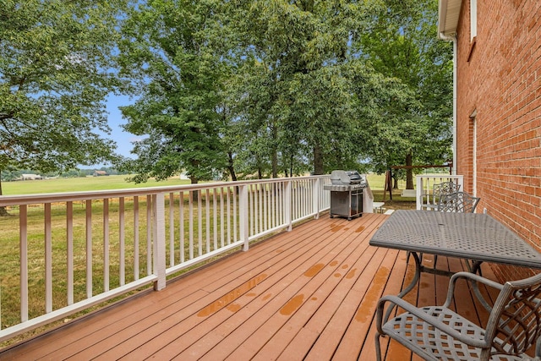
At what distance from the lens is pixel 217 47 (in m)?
11.3

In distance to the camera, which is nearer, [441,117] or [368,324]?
[368,324]

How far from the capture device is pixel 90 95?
40.5ft

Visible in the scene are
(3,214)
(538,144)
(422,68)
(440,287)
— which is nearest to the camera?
(538,144)

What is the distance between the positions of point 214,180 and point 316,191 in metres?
9.73

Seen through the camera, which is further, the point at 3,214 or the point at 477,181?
the point at 3,214

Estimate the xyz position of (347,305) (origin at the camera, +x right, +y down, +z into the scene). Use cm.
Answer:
(67, 108, 235)

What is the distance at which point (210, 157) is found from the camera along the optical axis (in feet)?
44.5

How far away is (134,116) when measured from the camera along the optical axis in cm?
1341

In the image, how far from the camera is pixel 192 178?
14.2 m

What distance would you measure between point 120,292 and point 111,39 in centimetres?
1404

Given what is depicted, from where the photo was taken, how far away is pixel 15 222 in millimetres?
9750

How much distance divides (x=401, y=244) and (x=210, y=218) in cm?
933

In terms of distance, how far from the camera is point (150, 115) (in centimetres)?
1344

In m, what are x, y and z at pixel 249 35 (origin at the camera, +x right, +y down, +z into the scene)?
(-0.68, -4.75, 8.98)

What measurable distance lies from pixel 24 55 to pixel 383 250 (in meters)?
13.7

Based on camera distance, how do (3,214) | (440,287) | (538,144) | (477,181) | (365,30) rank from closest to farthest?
(538,144) < (440,287) < (477,181) < (365,30) < (3,214)

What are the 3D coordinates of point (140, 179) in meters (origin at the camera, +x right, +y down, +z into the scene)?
(-6.71, -0.04, 14.13)

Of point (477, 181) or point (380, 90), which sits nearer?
point (477, 181)

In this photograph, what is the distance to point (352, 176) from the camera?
604 cm

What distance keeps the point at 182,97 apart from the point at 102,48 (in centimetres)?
417

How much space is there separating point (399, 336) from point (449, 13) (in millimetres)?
6969

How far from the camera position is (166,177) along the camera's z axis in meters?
14.2
